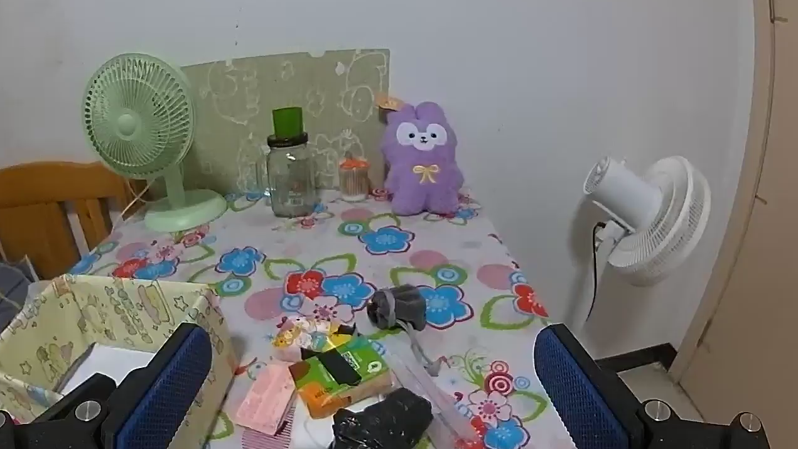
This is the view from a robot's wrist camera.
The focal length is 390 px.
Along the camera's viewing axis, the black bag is 22.4 centimetres out.
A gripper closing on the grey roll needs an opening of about 6.1 centimetres.
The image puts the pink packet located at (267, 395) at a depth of 30.2 centimetres.
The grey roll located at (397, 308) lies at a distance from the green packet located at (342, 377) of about 11.7 centimetres.
